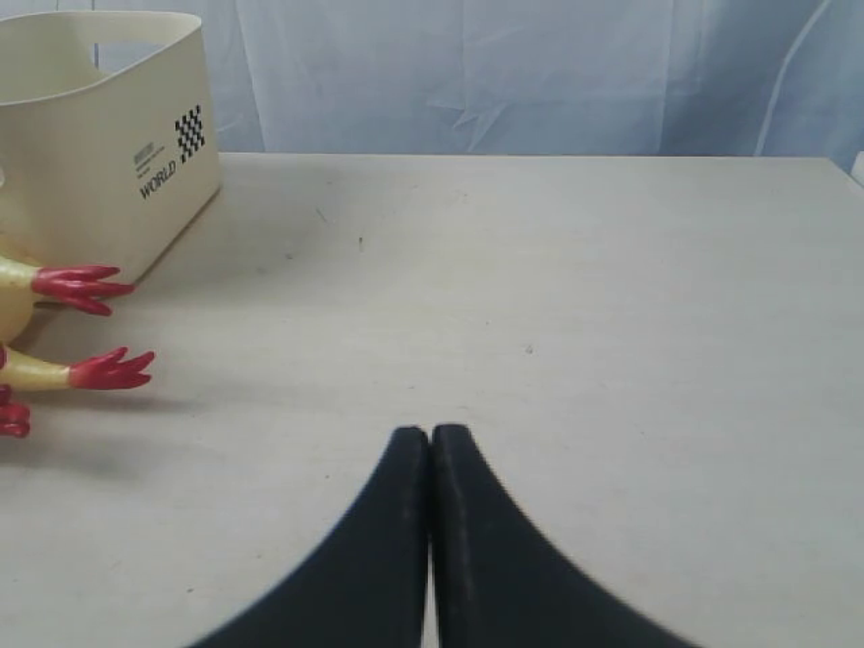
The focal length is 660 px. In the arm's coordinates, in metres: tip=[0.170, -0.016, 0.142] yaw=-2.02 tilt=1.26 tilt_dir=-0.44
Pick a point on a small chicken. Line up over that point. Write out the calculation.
Small chicken: at (78, 286)
Spot straight below the gripper: below the image
Offset right in the image ≈ -0.175 m
Offset up in the image ≈ 0.193 m
Image right, in the arm's axes = (cos(yaw), sin(yaw)) = (cos(-2.02), sin(-2.02)) = (-0.434, -0.901)
Image up, in the arm's axes = (-sin(yaw), cos(yaw)) = (0.901, -0.434)
Move = offset right · image right + offset up · image up = -0.175 · (-0.434, -0.901) + 0.193 · (0.901, -0.434) = (0.250, 0.074) m
New position = tip + move = (0.170, -0.016) + (0.250, 0.074) = (0.420, 0.058) m
Length of the move = √(0.250² + 0.074²) = 0.261 m
Lined up before the move (within 0.02 m)? 0.261 ≥ 0.02, so no
